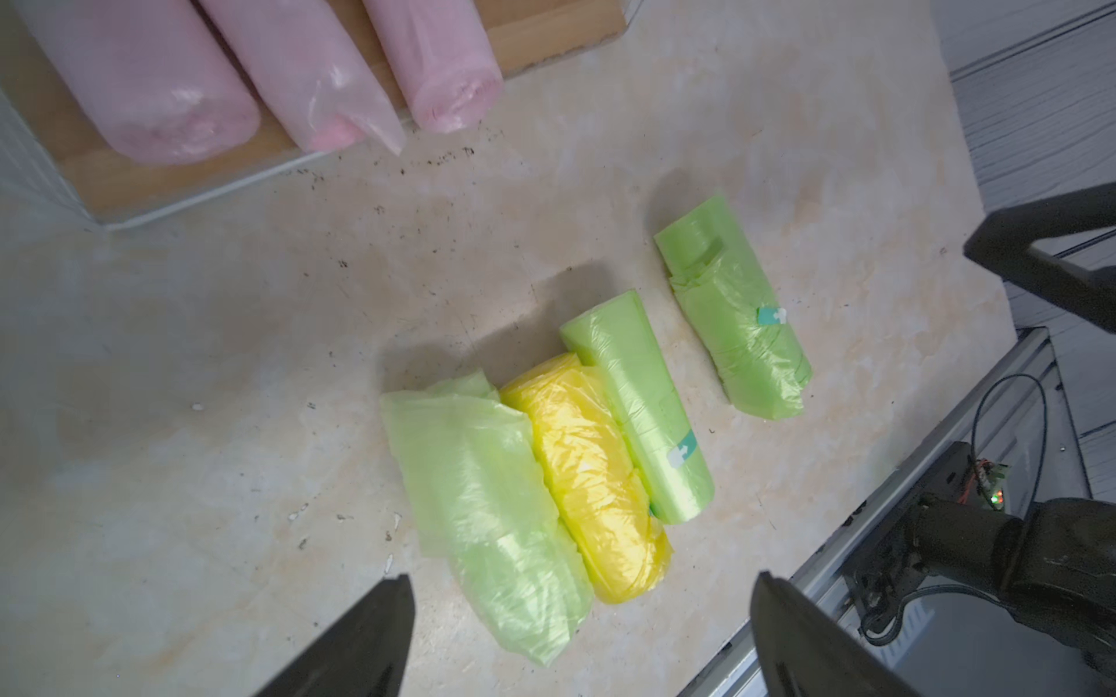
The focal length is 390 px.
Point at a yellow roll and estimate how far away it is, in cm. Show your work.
Location: (594, 485)
Opposite edges: (540, 364), (649, 589)
Apparent size = √((649 − 540)² + (589 − 364)²) = 250 px
Physical size ≈ 12.9 cm
Distance = focal length × physical size / apparent size = 390 × 12.9 / 250 = 20.1 cm
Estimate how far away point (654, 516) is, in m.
0.22
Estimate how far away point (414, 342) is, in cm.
21.4
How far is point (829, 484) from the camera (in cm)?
33.3
